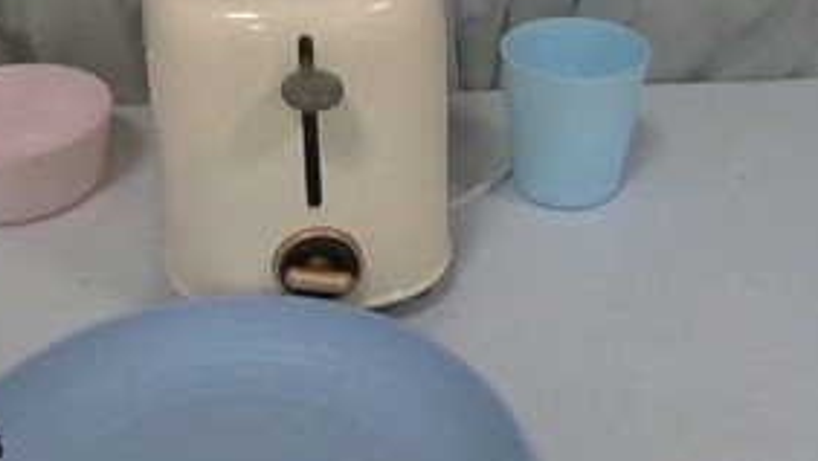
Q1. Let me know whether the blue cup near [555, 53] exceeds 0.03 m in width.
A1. yes

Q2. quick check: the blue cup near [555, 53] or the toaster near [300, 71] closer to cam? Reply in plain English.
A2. Comparing the blue cup near [555, 53] and the toaster near [300, 71], the smaller distance from the camera belongs to the toaster.

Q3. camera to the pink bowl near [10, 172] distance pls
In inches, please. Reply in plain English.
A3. From the viewpoint of this photo, the pink bowl near [10, 172] is 23.3 in away.

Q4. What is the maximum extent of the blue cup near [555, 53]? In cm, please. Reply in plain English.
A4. In real life, the blue cup near [555, 53] is about 10.5 cm long.

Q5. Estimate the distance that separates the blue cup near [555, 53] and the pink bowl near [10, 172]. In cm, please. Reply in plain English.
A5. Measured in 3D, the distance from the blue cup near [555, 53] to the pink bowl near [10, 172] is 29.7 cm.

